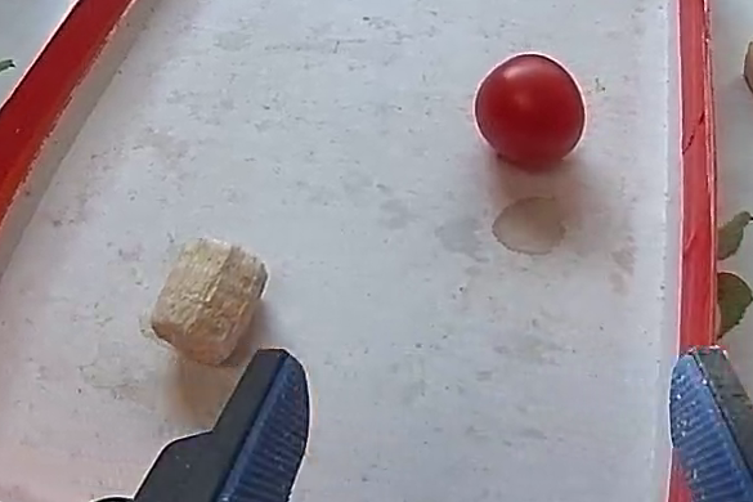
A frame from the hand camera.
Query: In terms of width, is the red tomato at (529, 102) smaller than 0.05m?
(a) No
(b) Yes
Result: (b) Yes
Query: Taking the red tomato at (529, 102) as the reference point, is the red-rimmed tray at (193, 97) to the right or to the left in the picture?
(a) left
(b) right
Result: (a) left
